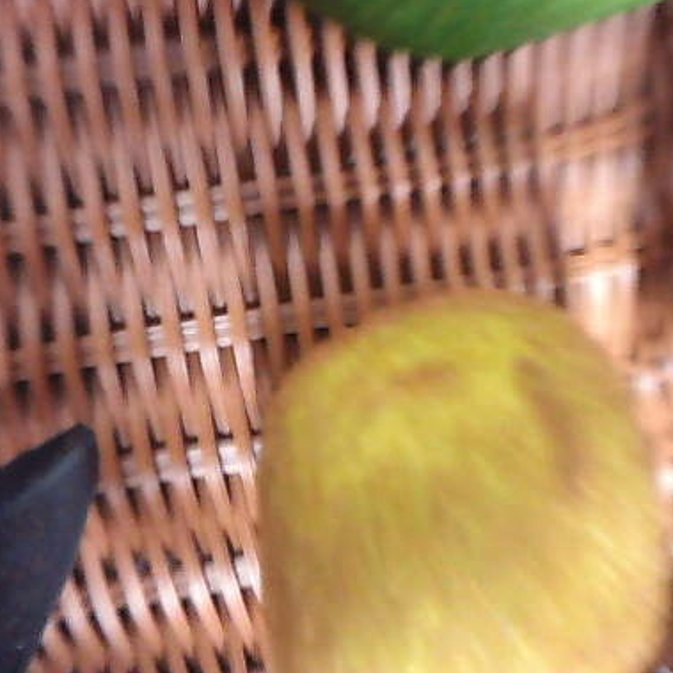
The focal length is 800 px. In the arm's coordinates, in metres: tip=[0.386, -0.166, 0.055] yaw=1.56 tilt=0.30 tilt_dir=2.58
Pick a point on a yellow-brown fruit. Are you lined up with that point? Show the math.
Yellow-brown fruit: pixel (467, 508)
Going straight down, the gripper lands at: (405, 443)
Gap right in the picture ≈ 0.003 m
Gap up in the picture ≈ 0.002 m
Picture right, in the arm's axes = (cos(yaw), sin(yaw)) = (cos(1.56), sin(1.56)) = (0.011, 1.000)
Picture up, in the arm's axes = (-sin(yaw), cos(yaw)) = (-1.000, 0.011)
Move = gap right × picture right + gap up × picture up = 0.003 × (0.011, 1.000) + 0.002 × (-1.000, 0.011) = (-0.002, 0.003) m
Goal = tip + move = (0.386, -0.166) + (-0.002, 0.003) = (0.384, -0.163) m
Length of the move = √((-0.002)² + 0.003²) = 0.004 m
Lined up (within 0.02 m)? 0.004 < 0.02, so yes
